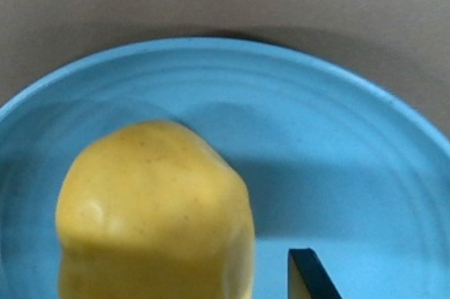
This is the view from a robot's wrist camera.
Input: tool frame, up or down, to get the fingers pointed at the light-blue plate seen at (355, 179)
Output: up
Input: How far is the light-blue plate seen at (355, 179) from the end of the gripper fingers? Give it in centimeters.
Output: around 7.7 cm
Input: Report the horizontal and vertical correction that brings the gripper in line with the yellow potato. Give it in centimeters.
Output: right by 0.5 cm, then up by 2.3 cm
